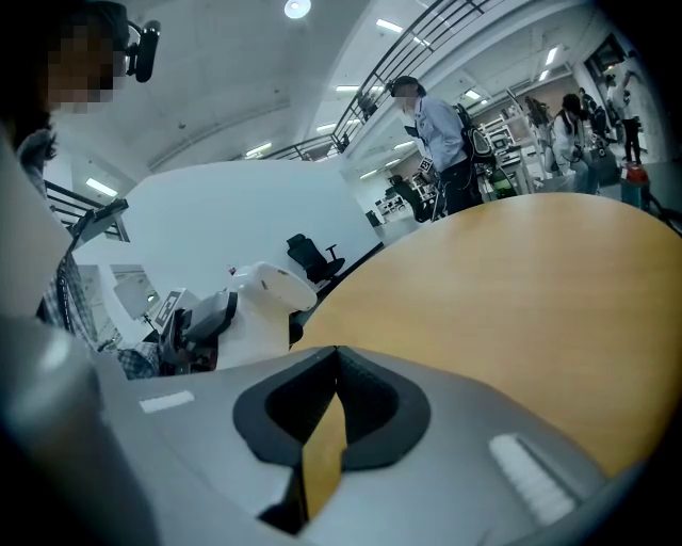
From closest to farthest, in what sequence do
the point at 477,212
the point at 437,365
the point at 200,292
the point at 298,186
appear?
the point at 437,365, the point at 477,212, the point at 200,292, the point at 298,186

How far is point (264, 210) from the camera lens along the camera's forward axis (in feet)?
7.044

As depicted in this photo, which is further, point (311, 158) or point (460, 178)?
point (311, 158)

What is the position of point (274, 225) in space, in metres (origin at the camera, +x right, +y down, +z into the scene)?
(-0.970, -0.630, 2.205)

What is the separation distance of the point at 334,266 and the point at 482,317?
2.039 metres

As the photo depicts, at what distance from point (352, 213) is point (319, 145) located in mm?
2611

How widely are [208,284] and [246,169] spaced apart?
1.768 m

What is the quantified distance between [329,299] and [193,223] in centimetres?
240.8

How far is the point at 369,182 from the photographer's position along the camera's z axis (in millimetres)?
5047

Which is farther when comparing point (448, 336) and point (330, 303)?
point (330, 303)

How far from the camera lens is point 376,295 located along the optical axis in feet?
1.385

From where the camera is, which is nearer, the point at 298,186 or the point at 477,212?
the point at 477,212

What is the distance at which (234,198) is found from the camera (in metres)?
1.962

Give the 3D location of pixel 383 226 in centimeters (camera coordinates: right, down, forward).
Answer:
(117.3, -118.9, 437.9)

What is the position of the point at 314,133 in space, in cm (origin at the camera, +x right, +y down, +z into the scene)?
(-91.1, -466.9, 459.0)

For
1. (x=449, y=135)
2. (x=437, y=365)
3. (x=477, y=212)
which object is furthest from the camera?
(x=449, y=135)

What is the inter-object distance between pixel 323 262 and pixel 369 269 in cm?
180.2

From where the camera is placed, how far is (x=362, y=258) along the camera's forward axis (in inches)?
109.41

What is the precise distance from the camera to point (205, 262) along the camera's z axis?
1.803 meters

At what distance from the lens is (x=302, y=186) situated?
7.818 feet

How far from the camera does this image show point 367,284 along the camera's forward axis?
0.522 m

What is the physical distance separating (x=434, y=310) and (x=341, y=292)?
1.174ft

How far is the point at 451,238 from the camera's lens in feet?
1.479
